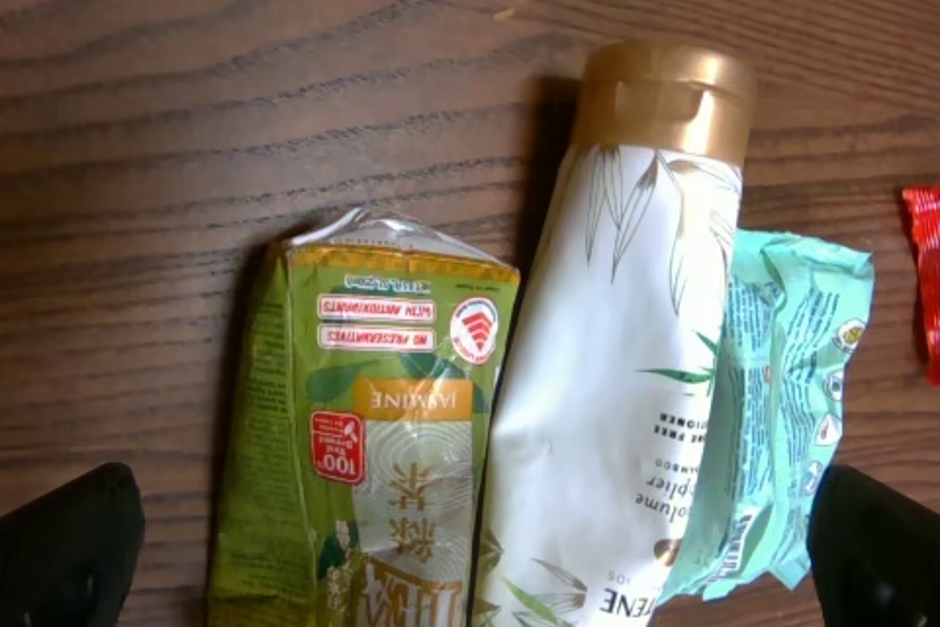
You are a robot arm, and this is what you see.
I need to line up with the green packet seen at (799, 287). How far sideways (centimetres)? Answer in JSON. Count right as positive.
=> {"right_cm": 11}
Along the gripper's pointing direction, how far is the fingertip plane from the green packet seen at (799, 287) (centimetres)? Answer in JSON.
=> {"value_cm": 11}
